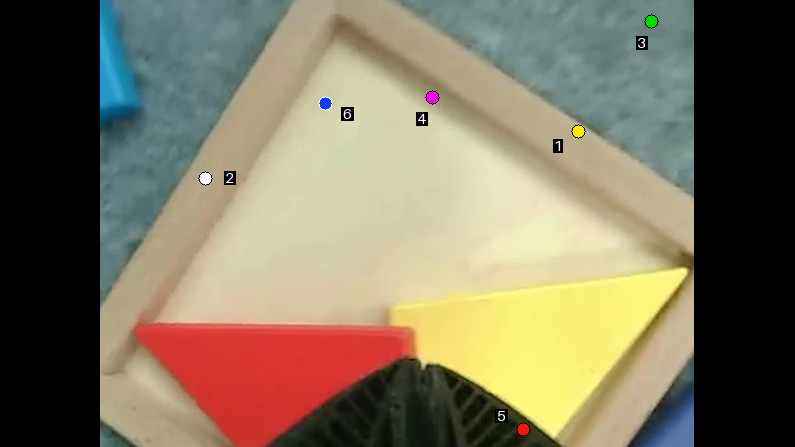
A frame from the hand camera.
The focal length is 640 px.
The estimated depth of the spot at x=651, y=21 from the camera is 5.9 inches.
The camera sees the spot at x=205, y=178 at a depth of 6.3 inches.
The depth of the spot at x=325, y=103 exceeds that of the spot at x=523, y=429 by 2.3 inches.
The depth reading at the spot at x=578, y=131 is 5.7 inches.
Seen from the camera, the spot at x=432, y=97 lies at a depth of 6.1 inches.
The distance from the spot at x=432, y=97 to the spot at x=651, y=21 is 2.2 inches.
